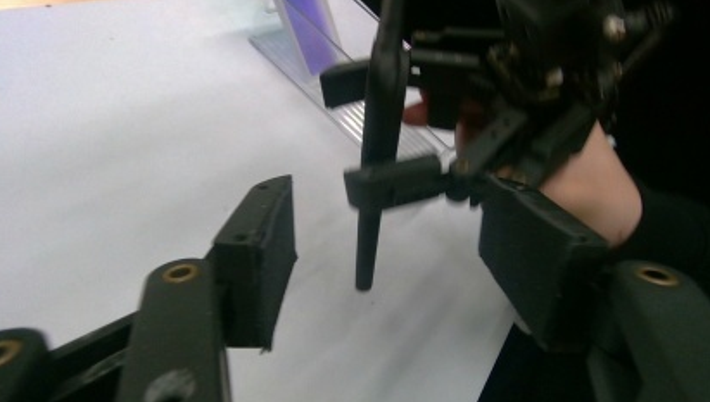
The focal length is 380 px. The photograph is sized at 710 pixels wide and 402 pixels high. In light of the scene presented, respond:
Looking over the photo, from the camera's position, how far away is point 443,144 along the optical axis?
467 mm

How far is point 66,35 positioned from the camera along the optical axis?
1.045ft

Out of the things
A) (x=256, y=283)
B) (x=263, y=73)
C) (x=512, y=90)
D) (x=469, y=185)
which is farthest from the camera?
(x=263, y=73)

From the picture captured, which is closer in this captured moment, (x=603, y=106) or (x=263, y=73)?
(x=603, y=106)

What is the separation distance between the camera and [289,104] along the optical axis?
0.392m

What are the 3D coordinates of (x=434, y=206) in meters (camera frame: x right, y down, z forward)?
(0.085, 0.006, 0.403)

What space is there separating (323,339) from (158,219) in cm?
14.9

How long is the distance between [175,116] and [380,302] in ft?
0.783

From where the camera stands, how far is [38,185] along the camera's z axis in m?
0.247

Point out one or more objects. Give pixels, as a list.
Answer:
- case (377,140)

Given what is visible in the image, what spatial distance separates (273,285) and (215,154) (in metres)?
0.265

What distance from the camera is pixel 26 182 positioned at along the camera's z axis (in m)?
0.245

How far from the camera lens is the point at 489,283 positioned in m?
0.379

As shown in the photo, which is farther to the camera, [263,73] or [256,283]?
[263,73]

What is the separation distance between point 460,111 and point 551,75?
0.059m

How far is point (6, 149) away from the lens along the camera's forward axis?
0.250 meters

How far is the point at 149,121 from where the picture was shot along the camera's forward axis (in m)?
0.309

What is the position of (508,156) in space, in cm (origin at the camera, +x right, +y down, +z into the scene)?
(7.0, -2.1, 17.2)
